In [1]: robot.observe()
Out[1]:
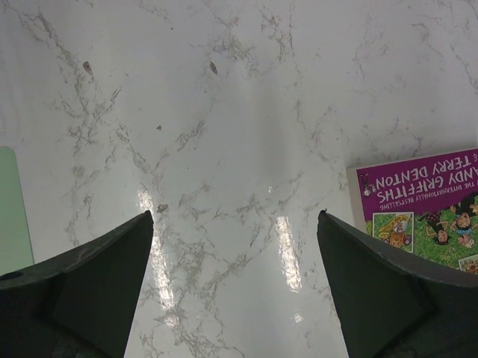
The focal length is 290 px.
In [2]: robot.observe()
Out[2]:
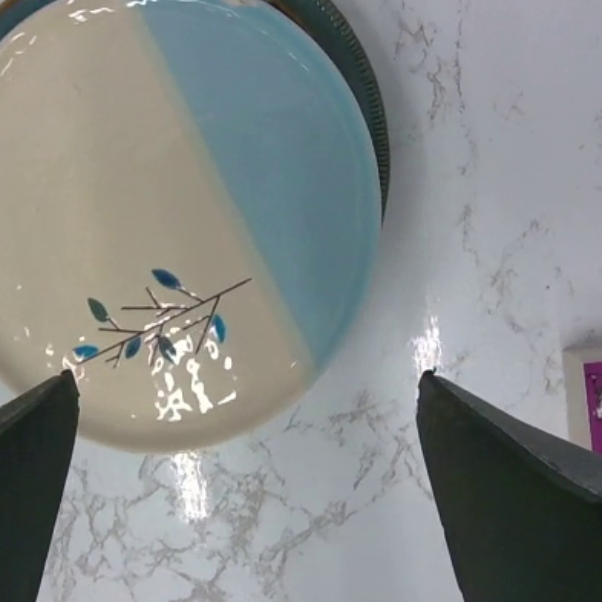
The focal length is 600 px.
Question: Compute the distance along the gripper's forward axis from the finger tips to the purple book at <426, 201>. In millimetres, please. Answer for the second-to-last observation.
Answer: 74 millimeters

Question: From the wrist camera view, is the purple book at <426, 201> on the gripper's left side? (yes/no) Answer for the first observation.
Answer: no

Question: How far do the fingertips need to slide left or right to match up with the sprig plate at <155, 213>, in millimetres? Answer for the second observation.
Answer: 41 millimeters to the left

